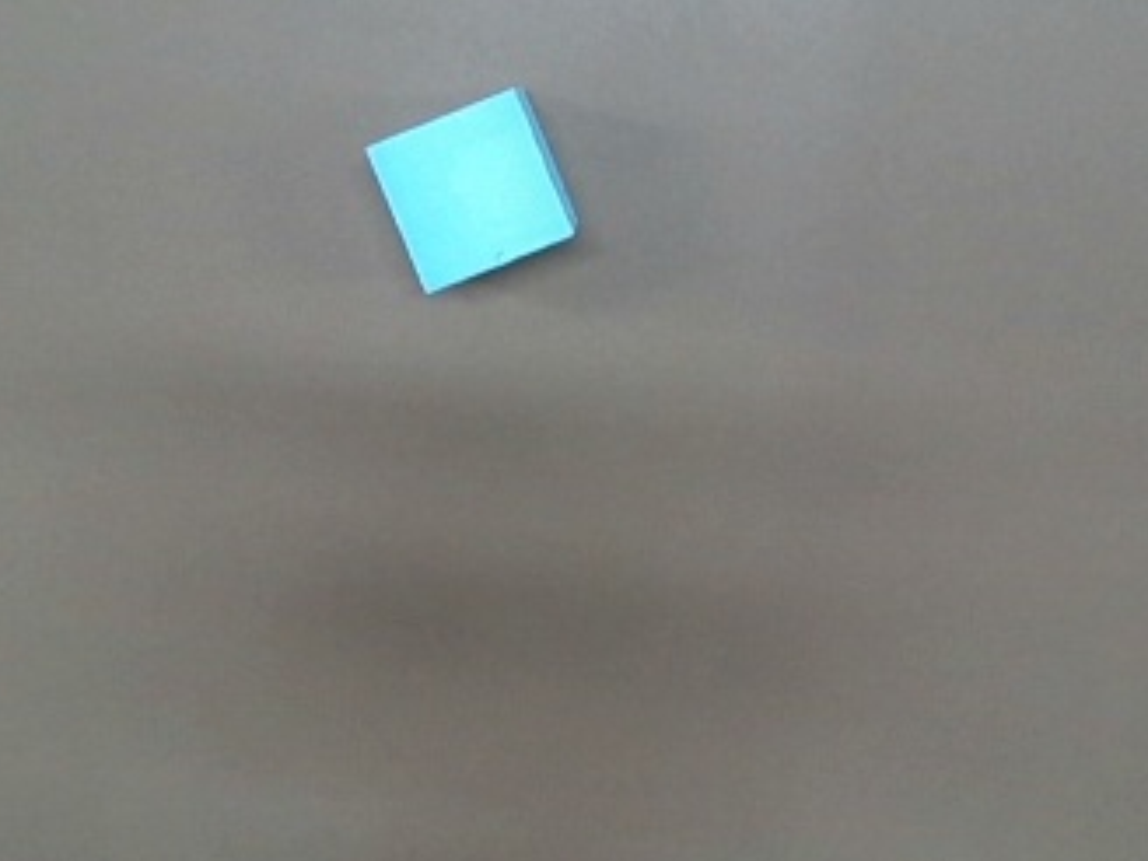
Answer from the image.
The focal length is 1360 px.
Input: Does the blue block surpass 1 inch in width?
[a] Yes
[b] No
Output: [a]
